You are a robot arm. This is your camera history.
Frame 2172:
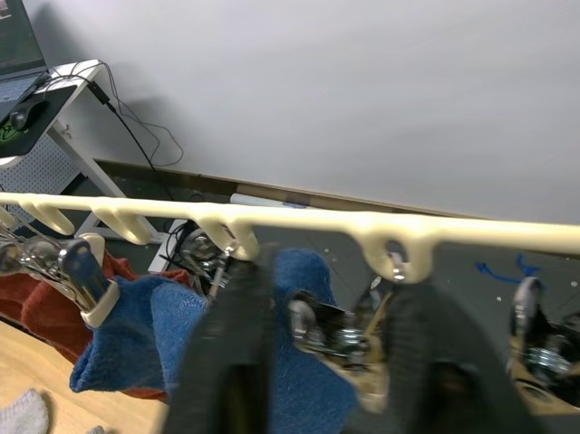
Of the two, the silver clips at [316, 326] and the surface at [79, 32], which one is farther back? The surface at [79, 32].
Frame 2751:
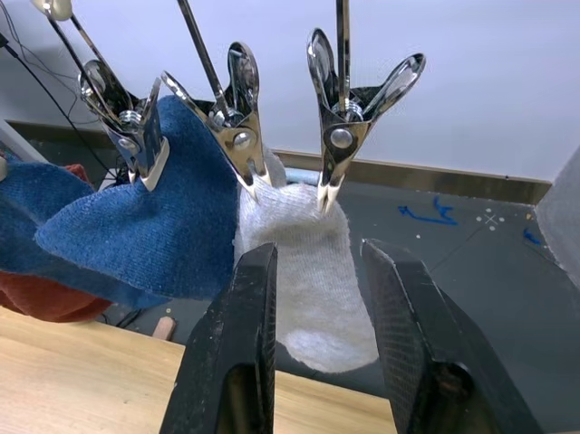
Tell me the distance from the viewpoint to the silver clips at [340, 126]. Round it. Approx. 0.10m.
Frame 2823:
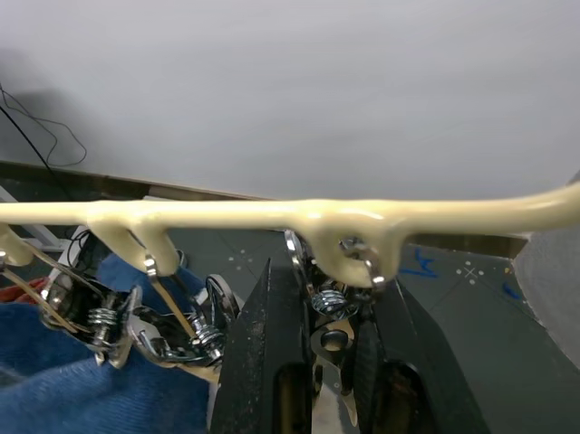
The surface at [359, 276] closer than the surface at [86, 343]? Yes.
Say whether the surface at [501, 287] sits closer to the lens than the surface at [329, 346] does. No.
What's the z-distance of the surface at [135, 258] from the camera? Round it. Approx. 0.09m.
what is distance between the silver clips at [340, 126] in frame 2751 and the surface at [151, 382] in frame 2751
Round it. Approx. 0.30m.
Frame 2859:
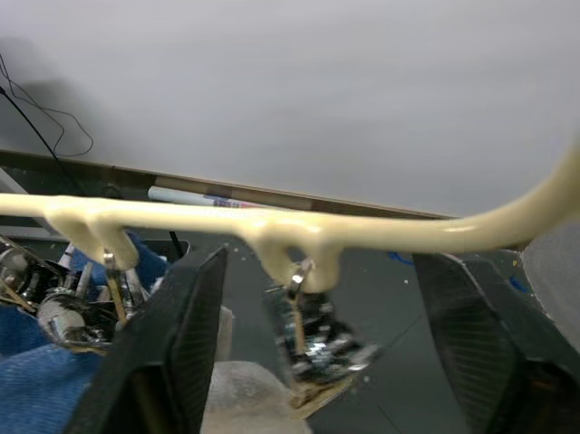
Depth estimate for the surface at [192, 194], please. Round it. Approx. 1.25m.
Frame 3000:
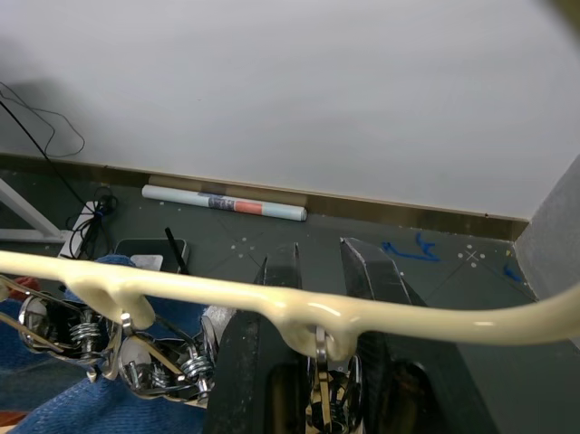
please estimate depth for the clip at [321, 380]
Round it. Approx. 0.07m.
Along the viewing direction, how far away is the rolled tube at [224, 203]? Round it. Approx. 1.20m.
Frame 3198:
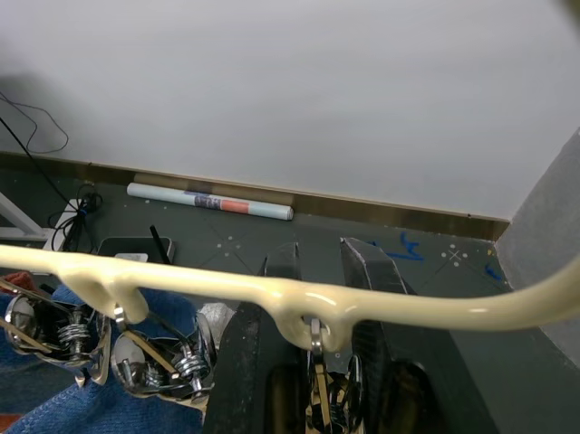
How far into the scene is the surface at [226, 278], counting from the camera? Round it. Approx. 0.07m.
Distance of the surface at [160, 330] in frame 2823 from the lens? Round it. Approx. 0.10m.
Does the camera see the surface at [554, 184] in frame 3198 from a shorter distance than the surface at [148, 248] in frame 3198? Yes.
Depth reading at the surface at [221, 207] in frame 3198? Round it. Approx. 1.19m.
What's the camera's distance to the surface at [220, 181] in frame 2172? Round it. Approx. 1.39m.
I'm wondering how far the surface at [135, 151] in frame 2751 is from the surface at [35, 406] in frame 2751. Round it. Approx. 0.29m.
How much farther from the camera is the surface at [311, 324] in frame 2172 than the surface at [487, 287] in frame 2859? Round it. 0.02m.
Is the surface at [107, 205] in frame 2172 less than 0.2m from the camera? Yes.
